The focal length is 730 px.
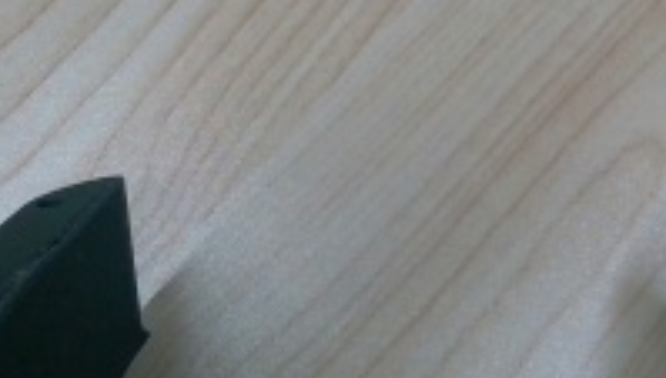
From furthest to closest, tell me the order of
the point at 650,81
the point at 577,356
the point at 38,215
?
the point at 650,81
the point at 577,356
the point at 38,215

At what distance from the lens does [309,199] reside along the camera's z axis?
0.373 ft

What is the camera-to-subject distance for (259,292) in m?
0.11

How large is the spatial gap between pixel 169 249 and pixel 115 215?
27 millimetres

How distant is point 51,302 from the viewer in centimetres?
7.1

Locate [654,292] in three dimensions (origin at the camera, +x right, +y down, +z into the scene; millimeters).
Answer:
(47, 15, 105)

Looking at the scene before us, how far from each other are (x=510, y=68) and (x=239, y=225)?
5.3 centimetres

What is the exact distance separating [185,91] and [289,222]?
0.03 m

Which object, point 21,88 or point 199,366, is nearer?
point 199,366

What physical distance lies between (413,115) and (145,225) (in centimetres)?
4.6

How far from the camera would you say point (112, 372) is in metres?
0.08

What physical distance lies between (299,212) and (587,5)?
6.5 centimetres

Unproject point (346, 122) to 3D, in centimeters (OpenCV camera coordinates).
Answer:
(0.2, -1.1, 12.0)

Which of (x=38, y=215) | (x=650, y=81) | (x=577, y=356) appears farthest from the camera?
(x=650, y=81)

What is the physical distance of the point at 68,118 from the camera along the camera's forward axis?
122 millimetres

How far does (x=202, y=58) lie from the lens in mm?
127

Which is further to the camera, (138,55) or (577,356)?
(138,55)

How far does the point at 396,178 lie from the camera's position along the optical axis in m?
0.12

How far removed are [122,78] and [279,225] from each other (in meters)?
0.04

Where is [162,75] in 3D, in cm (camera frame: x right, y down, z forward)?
(-2.9, -1.9, 12.5)

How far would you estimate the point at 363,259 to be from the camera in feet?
0.36

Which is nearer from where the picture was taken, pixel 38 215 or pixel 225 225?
pixel 38 215

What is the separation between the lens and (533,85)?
122 mm
